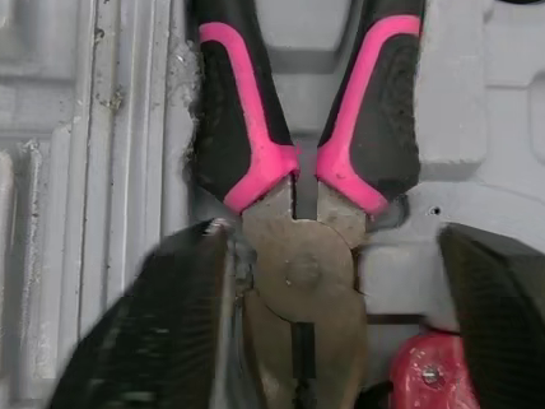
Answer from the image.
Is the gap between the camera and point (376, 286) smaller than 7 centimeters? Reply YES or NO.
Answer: NO
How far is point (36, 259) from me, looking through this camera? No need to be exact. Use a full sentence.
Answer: Relative to the camera, point (36, 259) sits at a depth of 11 centimeters.
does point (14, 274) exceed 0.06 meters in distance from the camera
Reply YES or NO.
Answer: YES
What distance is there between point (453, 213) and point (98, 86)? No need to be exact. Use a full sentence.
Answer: Point (453, 213) and point (98, 86) sit about 9 centimeters from each other.
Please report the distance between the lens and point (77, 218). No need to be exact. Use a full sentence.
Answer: Point (77, 218) appears at a camera distance of 11 centimeters.
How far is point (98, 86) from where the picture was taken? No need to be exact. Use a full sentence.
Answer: The distance between the lens and point (98, 86) is 11 centimeters.
